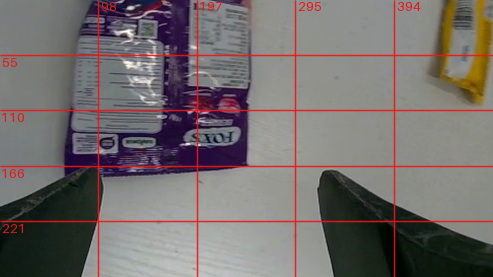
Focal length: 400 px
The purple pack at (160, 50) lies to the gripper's left.
